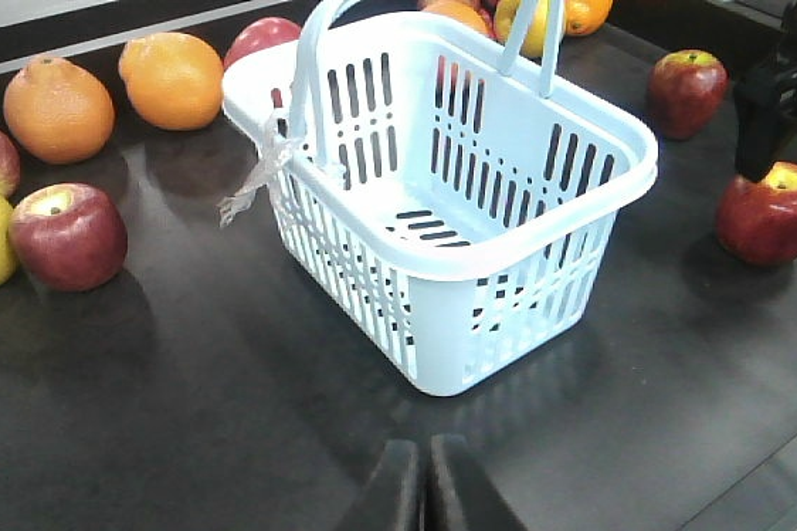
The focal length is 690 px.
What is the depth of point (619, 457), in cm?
44.0
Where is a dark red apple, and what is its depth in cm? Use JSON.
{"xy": [267, 31], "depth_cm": 67.3}
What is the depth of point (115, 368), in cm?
49.7
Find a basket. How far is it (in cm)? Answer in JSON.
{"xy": [447, 181], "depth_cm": 60.6}
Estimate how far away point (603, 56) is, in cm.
83.4
